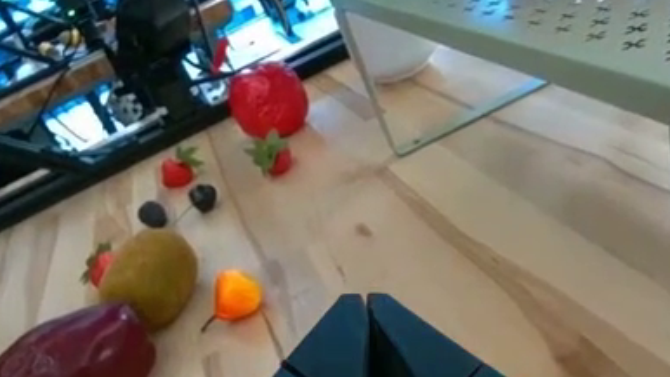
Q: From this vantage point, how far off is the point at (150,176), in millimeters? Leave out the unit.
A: 629
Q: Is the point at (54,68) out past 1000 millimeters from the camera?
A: yes
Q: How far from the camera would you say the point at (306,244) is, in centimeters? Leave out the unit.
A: 39.8
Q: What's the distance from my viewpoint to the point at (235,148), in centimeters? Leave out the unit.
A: 60.5
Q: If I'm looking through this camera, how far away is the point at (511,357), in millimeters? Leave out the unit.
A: 255
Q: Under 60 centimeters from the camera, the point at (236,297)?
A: yes
